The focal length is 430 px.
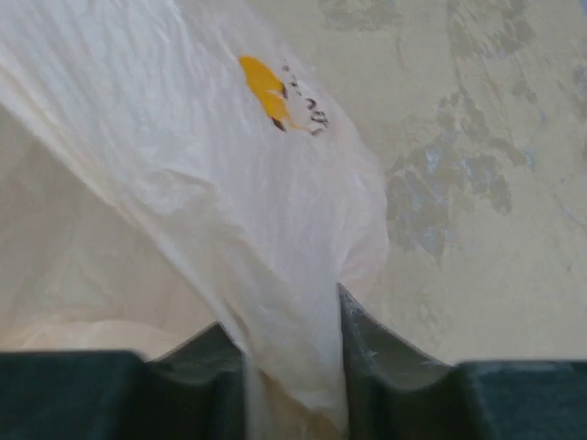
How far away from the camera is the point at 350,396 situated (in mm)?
92

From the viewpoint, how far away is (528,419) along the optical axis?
0.031 m

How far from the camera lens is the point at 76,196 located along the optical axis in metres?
0.333

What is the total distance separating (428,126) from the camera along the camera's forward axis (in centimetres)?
39.8

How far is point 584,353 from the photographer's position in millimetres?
379

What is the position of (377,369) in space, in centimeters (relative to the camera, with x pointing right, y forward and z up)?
(1.5, 7.7, -2.7)

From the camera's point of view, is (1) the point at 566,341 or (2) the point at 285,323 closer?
(2) the point at 285,323

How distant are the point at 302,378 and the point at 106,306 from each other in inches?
10.53

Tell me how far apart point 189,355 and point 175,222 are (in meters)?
0.040

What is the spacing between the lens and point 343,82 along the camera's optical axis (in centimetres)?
39.3

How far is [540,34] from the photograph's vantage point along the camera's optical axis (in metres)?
0.440

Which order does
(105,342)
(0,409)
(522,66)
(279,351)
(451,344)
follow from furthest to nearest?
(522,66) → (451,344) → (105,342) → (279,351) → (0,409)

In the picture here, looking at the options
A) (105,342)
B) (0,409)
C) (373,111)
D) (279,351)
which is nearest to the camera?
(0,409)

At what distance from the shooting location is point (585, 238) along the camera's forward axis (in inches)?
15.84

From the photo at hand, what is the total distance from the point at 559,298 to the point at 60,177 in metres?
0.445

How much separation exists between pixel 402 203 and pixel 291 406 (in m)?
0.299

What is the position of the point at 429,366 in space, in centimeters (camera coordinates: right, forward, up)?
(2.6, 7.9, -2.8)

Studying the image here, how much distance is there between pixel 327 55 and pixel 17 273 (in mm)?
317

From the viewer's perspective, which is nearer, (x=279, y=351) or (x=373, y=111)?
(x=279, y=351)

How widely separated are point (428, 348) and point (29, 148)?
362mm

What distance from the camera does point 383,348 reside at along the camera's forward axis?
89 mm

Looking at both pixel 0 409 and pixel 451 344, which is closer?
pixel 0 409

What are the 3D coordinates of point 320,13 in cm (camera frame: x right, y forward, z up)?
(2.6, 40.3, 19.8)
